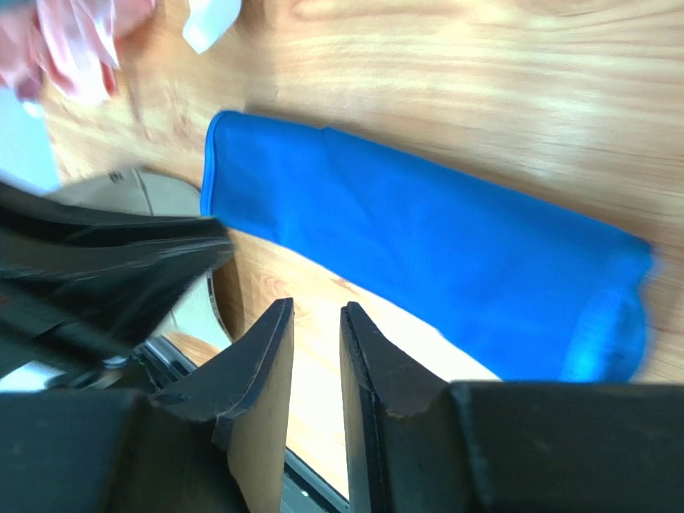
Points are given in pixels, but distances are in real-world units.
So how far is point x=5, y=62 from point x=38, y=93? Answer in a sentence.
The distance from point x=5, y=62 to point x=38, y=93 is 4.3 inches.
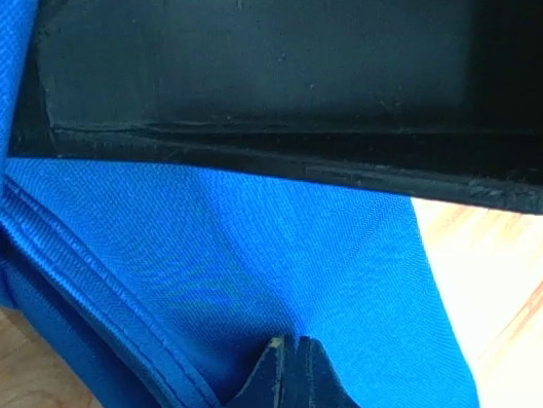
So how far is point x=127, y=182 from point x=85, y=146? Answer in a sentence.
The distance from point x=127, y=182 to point x=85, y=146 is 1.2 inches.
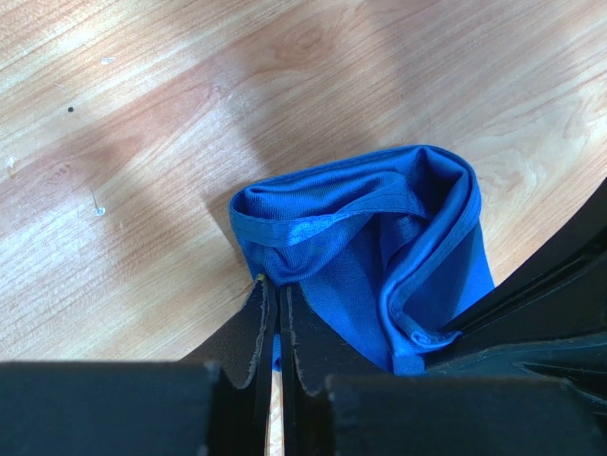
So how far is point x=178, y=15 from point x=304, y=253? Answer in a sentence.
The distance from point x=178, y=15 to point x=304, y=253 is 3.2 inches.
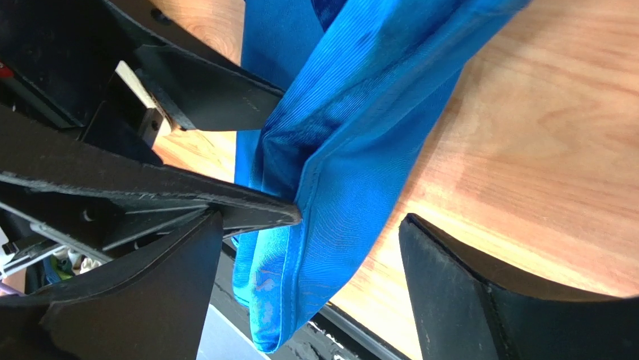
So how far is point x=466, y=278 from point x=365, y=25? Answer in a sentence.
The distance from point x=466, y=278 to point x=365, y=25 is 3.1 inches.
